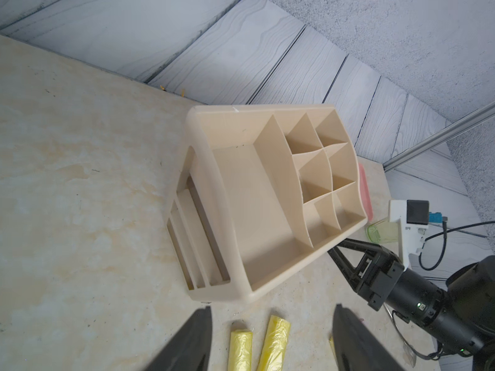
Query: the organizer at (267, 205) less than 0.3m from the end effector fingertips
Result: yes
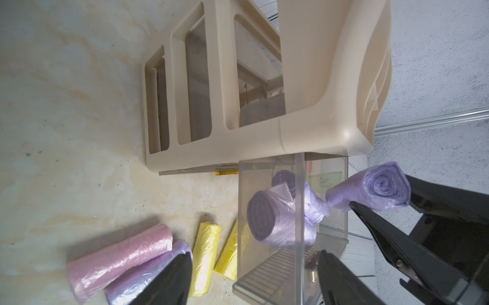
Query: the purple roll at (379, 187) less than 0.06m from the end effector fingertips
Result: no
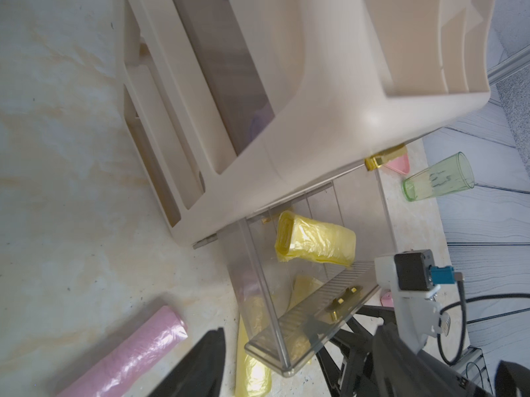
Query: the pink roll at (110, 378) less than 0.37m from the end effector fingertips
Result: yes
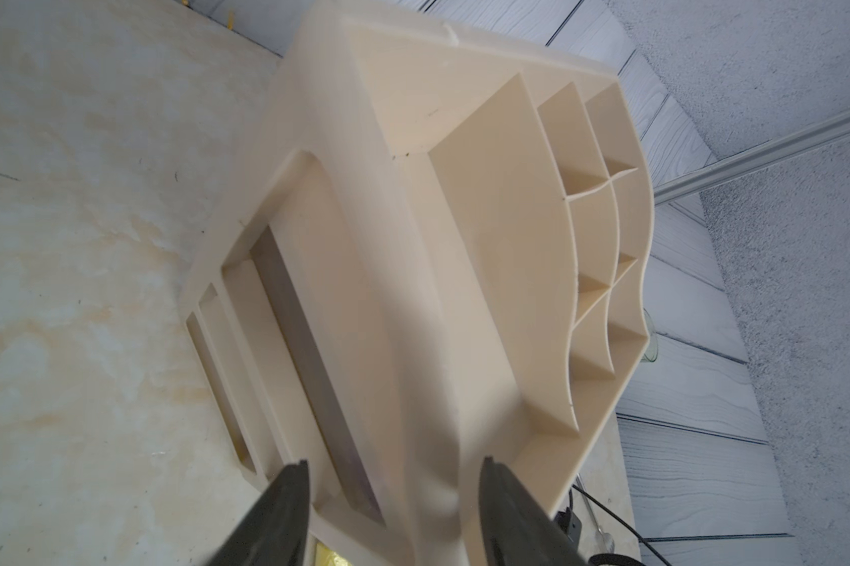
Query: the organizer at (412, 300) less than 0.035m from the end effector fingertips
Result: no
